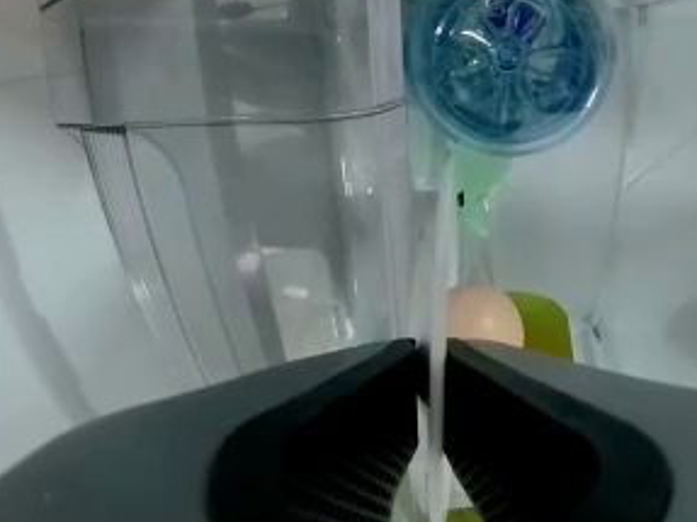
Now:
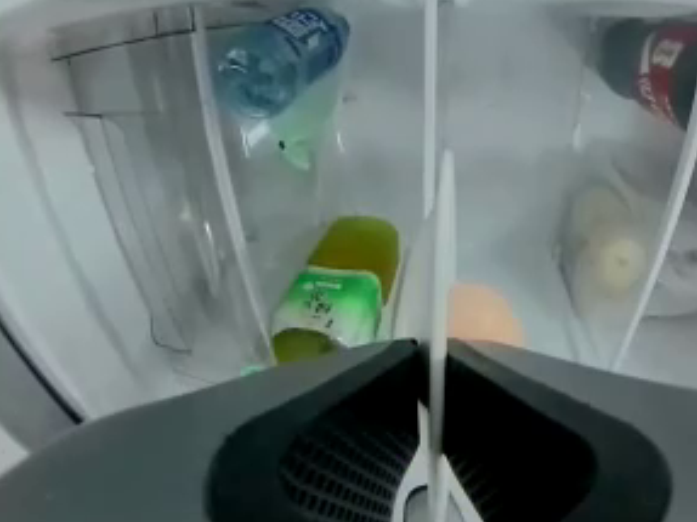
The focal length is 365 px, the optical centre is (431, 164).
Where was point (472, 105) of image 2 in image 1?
[662, 142]
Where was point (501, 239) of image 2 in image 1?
[675, 312]
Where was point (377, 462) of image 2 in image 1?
on the gripper
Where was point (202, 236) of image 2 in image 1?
hidden
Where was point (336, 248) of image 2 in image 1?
hidden
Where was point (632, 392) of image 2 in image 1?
on the gripper
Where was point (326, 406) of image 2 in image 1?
on the gripper
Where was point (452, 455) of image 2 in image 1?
on the gripper
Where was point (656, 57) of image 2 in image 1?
out of view
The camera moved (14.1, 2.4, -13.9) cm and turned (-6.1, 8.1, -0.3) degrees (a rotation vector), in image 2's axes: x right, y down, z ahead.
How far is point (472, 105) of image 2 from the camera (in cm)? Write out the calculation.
Same point in image 1: (662, 142)
Lens distortion: too large to triangulate
Depth by eye ≈ 53.2 cm
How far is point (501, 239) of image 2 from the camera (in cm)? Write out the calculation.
Same point in image 1: (675, 312)
Lens distortion: too large to triangulate
Depth by eye ≈ 61.8 cm
